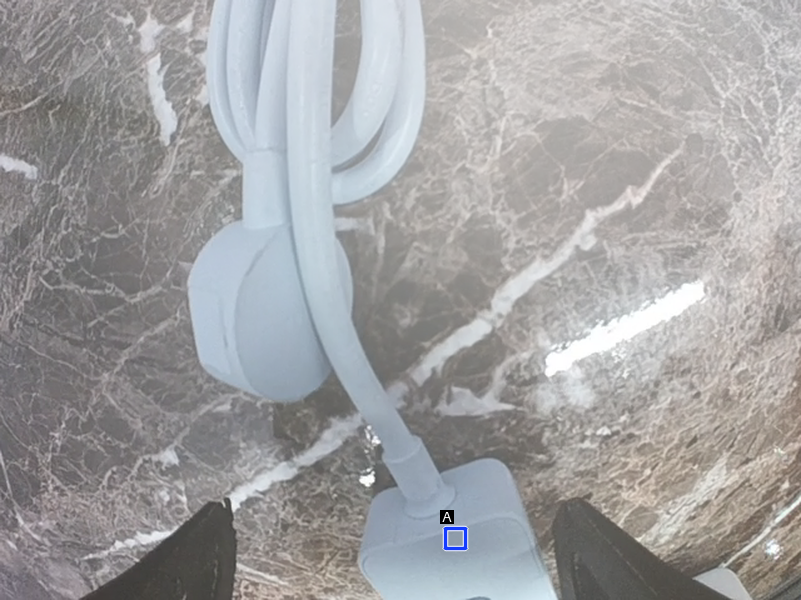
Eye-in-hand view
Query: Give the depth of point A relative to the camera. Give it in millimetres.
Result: 88 millimetres
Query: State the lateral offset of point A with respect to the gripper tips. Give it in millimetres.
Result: 13 millimetres to the right
